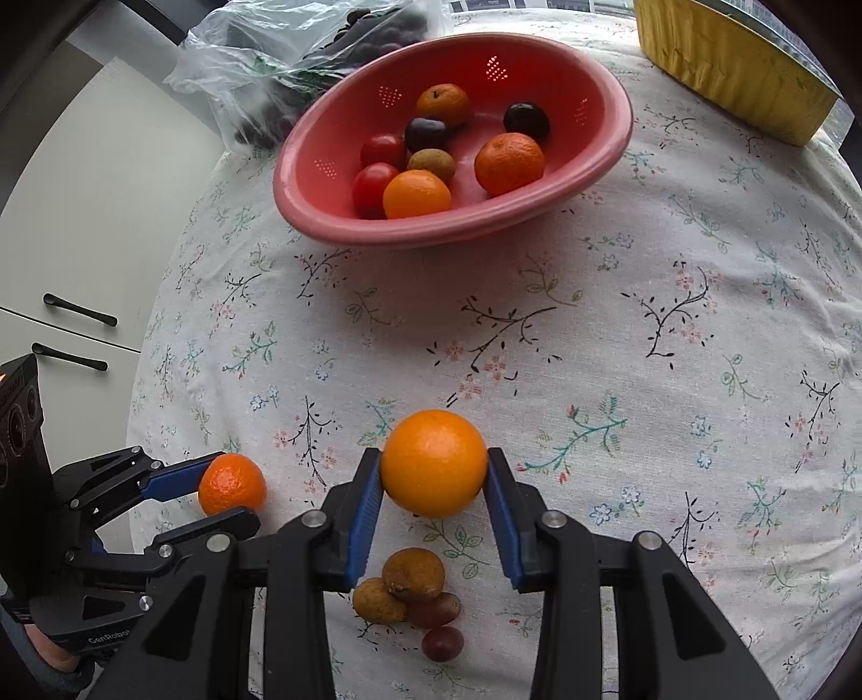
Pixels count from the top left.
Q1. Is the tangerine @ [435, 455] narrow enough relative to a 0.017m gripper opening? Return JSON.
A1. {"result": false}

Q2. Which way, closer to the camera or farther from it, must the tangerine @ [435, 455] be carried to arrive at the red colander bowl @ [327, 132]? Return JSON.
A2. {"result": "farther"}

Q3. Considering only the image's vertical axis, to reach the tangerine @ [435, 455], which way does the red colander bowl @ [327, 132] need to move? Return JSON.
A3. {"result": "down"}

